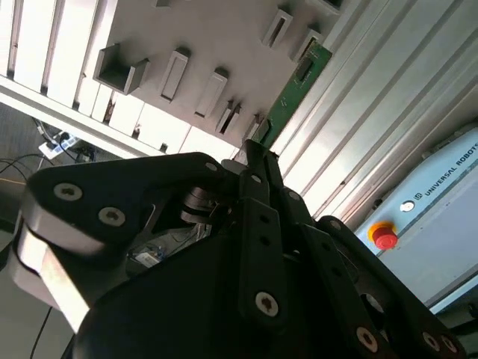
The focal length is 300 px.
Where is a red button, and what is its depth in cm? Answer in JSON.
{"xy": [385, 239], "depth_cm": 38.1}
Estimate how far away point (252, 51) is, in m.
0.32
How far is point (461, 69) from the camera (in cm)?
32.5
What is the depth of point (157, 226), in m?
0.10
